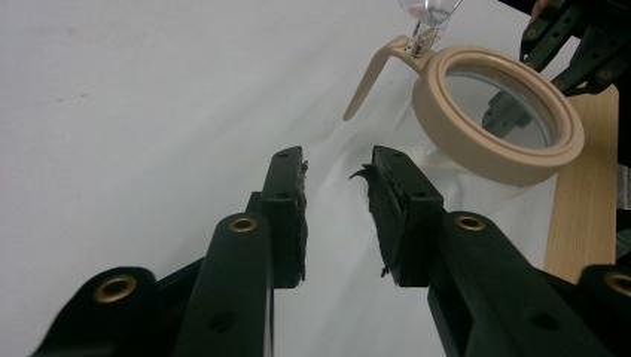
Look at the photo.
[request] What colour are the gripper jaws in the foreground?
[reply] Black
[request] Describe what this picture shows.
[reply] A black two-jawed gripper is open above a white surface, with a round beige-framed object and part of another black gripper at the upper right.
[request] Next: point x=124, y=237 or point x=218, y=115, which is closer to the camera?
[reply] point x=124, y=237
[request] I need to know which of the curved beige lever near x=371, y=72 and point x=570, y=225 is farther from the camera.
[reply] point x=570, y=225
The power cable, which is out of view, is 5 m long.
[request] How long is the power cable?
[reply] 5 m
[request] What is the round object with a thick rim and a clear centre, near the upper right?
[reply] It looks like a round mirror or magnifying lens in a beige frame.
